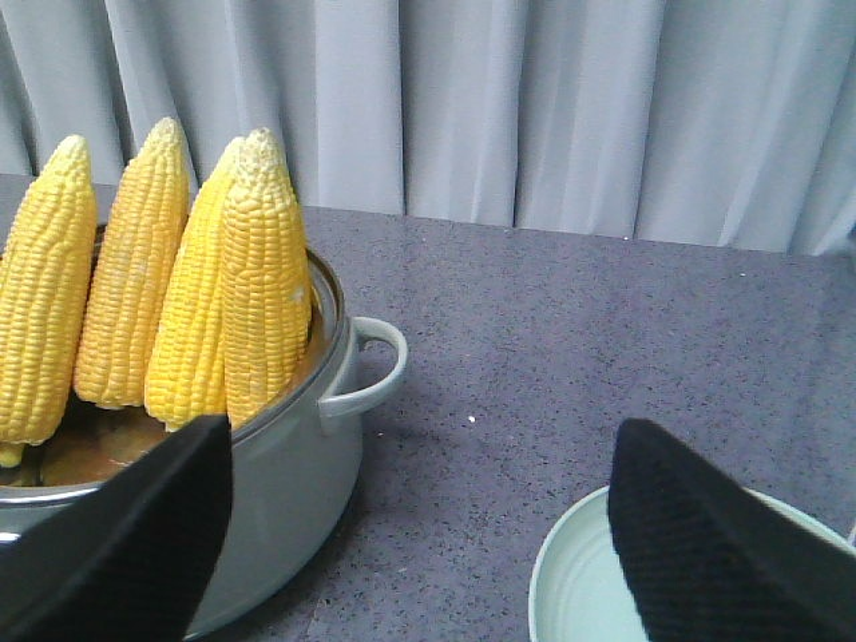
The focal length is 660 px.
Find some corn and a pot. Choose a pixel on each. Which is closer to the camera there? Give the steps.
Corn: pixel (150, 206), depth ≈ 39.9 cm
Pot: pixel (298, 451), depth ≈ 31.5 cm
Compare the depths: 31.5 < 39.9
Answer: pot
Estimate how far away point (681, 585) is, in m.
0.093
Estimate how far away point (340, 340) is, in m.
0.345
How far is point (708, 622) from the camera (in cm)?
8.5
